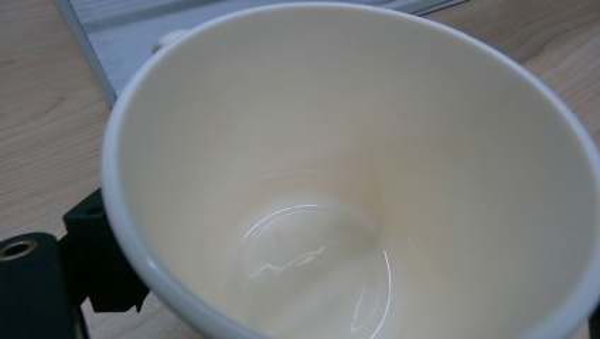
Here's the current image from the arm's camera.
> Point x=538, y=58 — depth?
A) 11.4 centimetres
B) 23.9 centimetres
C) 5.4 centimetres
B) 23.9 centimetres
> How far is point x=559, y=82 from where the picture was taken?
A) 42.4 centimetres
B) 82.0 centimetres
C) 158.7 centimetres
D) 21.9 centimetres
D) 21.9 centimetres
> I'm trying to figure out if point x=55, y=223 or point x=537, y=16 is closer to the camera. Which?
A) point x=537, y=16
B) point x=55, y=223
B) point x=55, y=223
> Report the depth value at point x=77, y=51.
A) 13.2 centimetres
B) 21.2 centimetres
B) 21.2 centimetres
> Does point x=105, y=318 or point x=98, y=19 sit farther from the camera?
A) point x=98, y=19
B) point x=105, y=318
A) point x=98, y=19
